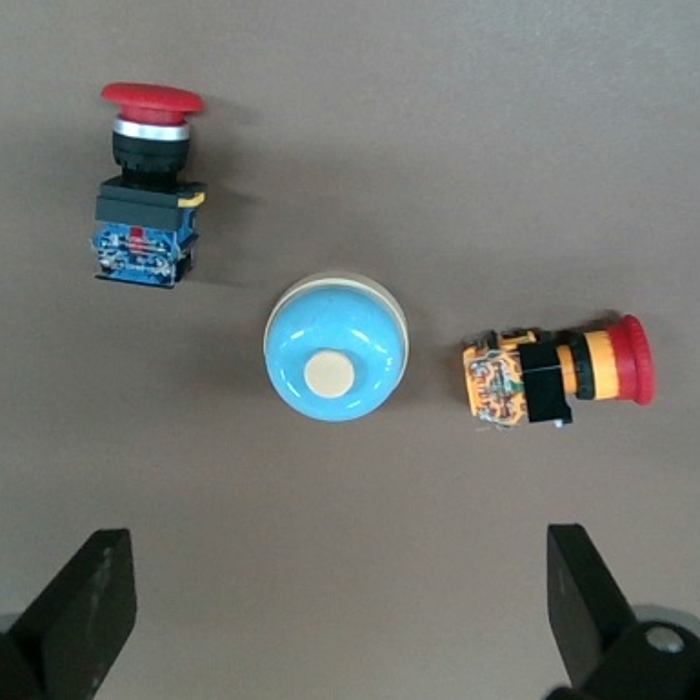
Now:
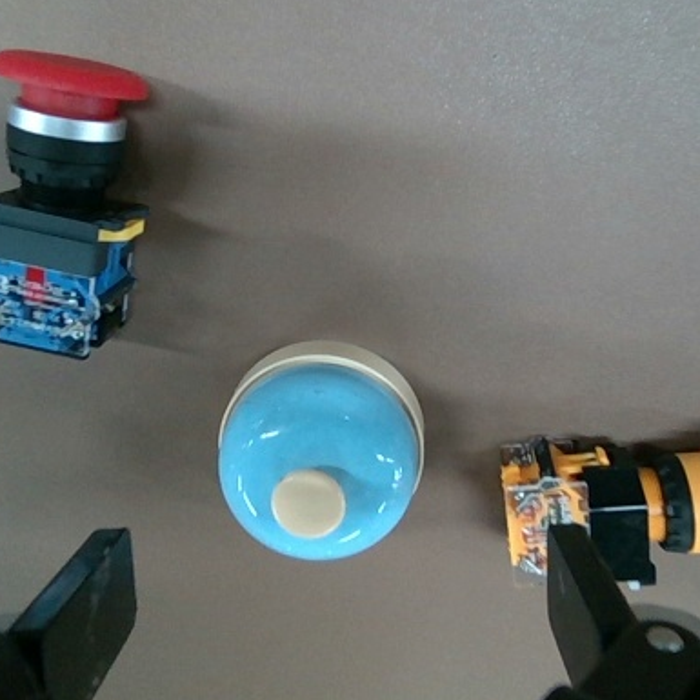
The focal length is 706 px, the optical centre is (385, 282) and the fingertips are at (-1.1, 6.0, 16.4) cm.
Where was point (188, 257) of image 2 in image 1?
[233, 218]
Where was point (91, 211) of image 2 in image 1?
[170, 188]
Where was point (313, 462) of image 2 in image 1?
[331, 347]
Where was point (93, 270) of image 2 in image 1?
[175, 226]
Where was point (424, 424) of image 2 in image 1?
[407, 322]
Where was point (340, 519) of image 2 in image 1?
[351, 384]
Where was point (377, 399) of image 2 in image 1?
[372, 306]
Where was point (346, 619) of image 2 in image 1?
[359, 474]
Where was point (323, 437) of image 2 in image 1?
[336, 331]
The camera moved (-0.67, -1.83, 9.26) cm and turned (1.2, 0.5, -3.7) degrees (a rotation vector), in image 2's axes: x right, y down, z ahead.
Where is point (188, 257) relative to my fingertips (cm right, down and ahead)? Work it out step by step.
Match in image 1: (233, 218)
Lens distortion: small
Corrected for the turn = (233, 218) rotated by (-1.2, -0.5, 3.7) degrees = (231, 223)
Shift in x = 231 - 188 = 43 px
Pixels from centre = 231 - 385 = -154 px
Depth = (focal length * move right - pixels from centre * move ahead) / shift = (706 * (-0.67) - (-154) * 9.26) / 43 = (-473.02 - (-1426.04)) / 43 = 953.02 / 43 = 22.2 cm
Right of the camera = (x - centre x) * depth / focal length = (188 - 385) * 22.2 / 706 = -6.2 cm
Down from the camera = (y - centre y) * depth / focal length = (257 - 282) * 22.2 / 706 = -0.8 cm
Offset = (right, down, depth) - fingertips = (-6.2, -0.8, 22.2) - (-1.1, 6.0, 16.4) = (-5.1, -6.8, 5.8) cm
Between the fingers? no
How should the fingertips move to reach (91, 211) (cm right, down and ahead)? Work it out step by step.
Match in image 1: (170, 188)
Lens distortion: small
Corrected for the turn = (170, 188) rotated by (-1.2, -0.5, 3.7) degrees = (170, 189)
Shift in x = 170 - 91 = 79 px
Pixels from centre = 170 - 385 = -215 px
Depth = (focal length * move right - pixels from centre * move ahead) / shift = (706 * (-0.67) - (-215) * 9.26) / 79 = (-473.02 - (-1990.9)) / 79 = 1517.88 / 79 = 19.2 cm
Right of the camera = (x - centre x) * depth / focal length = (91 - 385) * 19.2 / 706 = -8.0 cm
Down from the camera = (y - centre y) * depth / focal length = (211 - 282) * 19.2 / 706 = -1.9 cm
Offset = (right, down, depth) - fingertips = (-8.0, -1.9, 19.2) - (-1.1, 6.0, 16.4) = (-6.9, -7.9, 2.8) cm
Between the fingers? no
